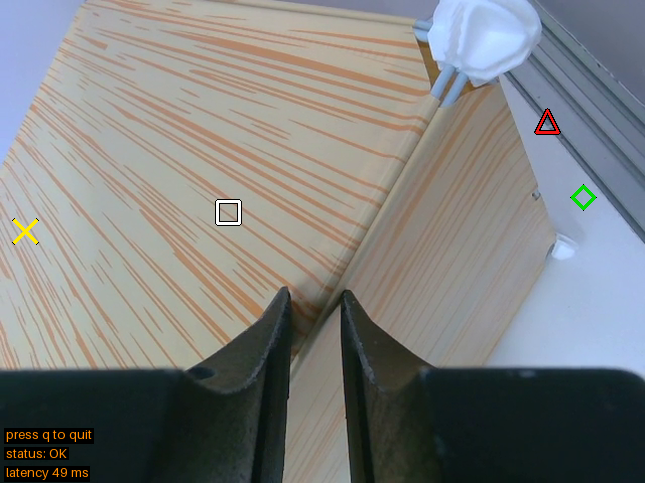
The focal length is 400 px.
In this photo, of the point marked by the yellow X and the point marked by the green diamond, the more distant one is the point marked by the green diamond.
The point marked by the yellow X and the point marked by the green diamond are fifty centimetres apart.
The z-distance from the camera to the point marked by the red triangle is forty-three centimetres.
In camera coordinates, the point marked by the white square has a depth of nineteen centimetres.
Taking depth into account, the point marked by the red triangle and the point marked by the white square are forty centimetres apart.
